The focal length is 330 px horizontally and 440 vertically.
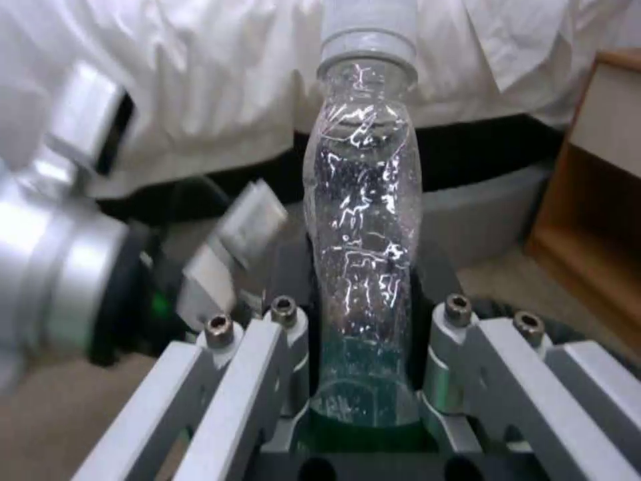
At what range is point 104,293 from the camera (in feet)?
0.58

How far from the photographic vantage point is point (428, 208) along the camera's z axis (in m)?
0.78

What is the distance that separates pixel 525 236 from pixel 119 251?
1103 mm

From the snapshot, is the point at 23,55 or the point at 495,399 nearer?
the point at 495,399

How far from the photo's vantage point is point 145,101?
1.643ft

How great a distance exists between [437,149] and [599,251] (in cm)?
54.2

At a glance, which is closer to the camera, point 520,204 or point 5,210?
point 5,210

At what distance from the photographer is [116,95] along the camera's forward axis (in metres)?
0.19

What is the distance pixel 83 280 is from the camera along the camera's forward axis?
17.4cm

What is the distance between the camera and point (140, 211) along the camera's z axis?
602mm

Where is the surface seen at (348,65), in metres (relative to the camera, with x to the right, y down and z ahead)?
(0.009, -0.046, 0.111)

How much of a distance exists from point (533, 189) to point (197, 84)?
35.46 inches

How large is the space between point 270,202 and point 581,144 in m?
0.93

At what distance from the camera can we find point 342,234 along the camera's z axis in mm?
101

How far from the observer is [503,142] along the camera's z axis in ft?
2.81

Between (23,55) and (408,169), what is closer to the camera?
(408,169)

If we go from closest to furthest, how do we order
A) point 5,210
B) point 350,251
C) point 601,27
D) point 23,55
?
point 350,251
point 5,210
point 23,55
point 601,27

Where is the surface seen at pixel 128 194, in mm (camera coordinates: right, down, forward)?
(-340, -63, 572)

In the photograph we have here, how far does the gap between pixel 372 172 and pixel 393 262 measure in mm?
23

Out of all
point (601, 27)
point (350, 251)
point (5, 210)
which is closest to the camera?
point (350, 251)

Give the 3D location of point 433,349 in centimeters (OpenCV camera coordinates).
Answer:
(3.0, 2.2, 8.8)

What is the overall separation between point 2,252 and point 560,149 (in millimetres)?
1086

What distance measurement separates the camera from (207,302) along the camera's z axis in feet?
0.65
